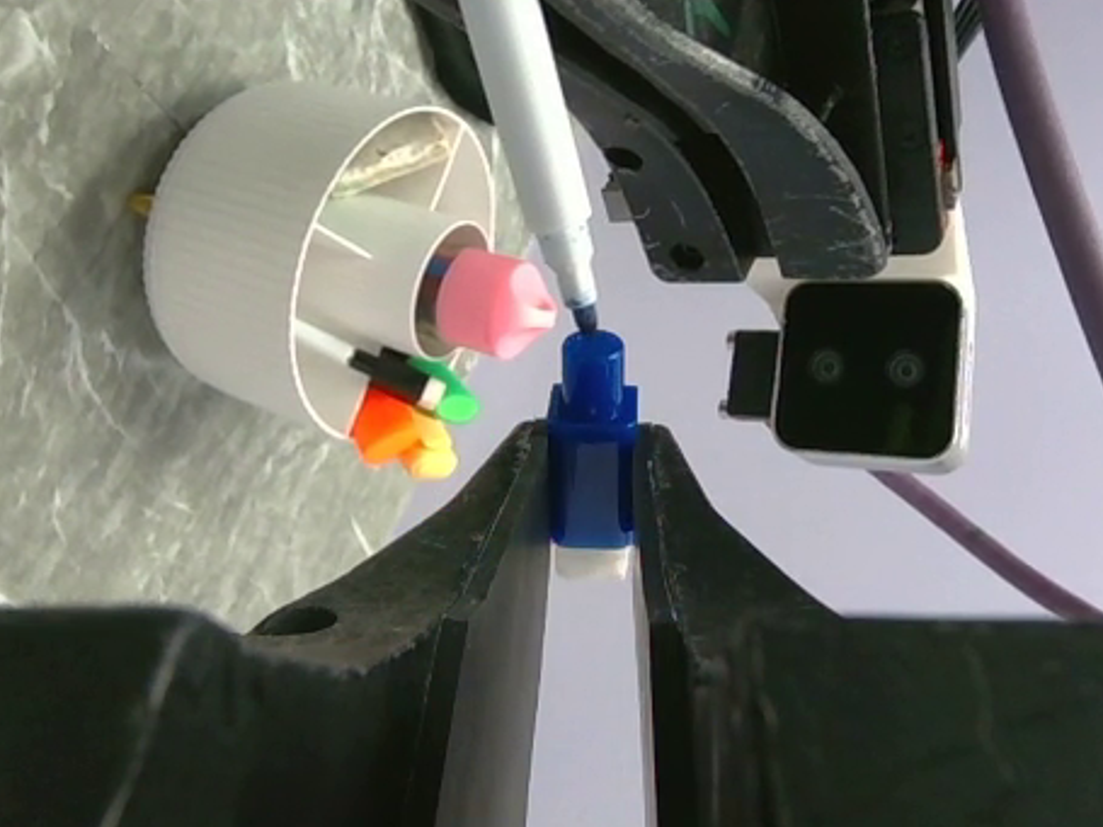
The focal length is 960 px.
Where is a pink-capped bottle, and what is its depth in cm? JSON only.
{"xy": [490, 297], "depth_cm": 38.5}
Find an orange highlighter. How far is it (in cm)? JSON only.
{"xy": [401, 440], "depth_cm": 40.6}
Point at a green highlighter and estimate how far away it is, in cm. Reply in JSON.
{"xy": [459, 406], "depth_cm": 42.9}
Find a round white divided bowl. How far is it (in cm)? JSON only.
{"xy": [255, 260], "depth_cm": 35.5}
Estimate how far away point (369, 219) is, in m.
0.40
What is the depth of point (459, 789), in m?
0.07
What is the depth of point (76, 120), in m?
0.35
